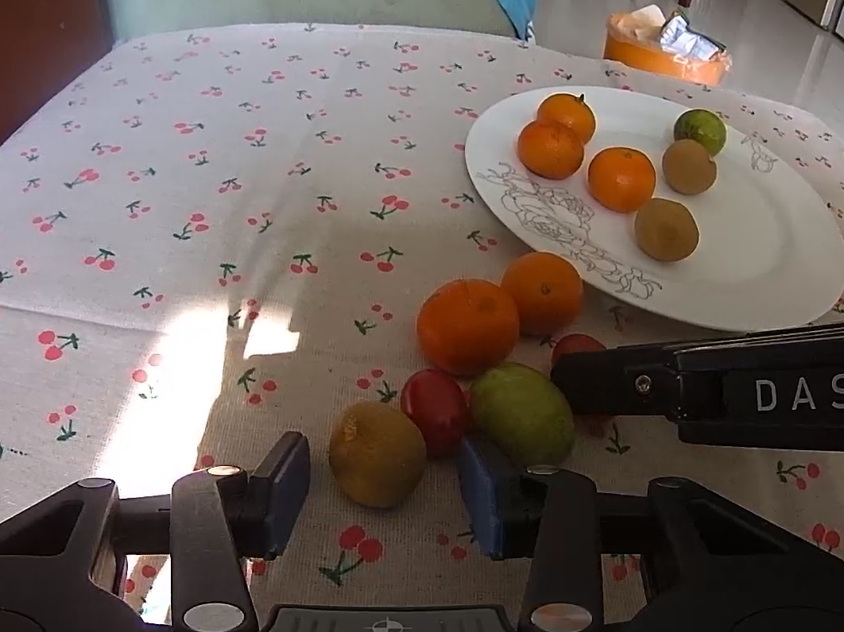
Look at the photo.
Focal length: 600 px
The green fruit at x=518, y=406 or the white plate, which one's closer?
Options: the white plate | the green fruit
the green fruit

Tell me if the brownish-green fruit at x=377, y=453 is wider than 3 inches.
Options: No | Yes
No

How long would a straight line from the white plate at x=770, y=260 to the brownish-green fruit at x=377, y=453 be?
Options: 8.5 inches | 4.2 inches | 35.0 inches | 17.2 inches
8.5 inches

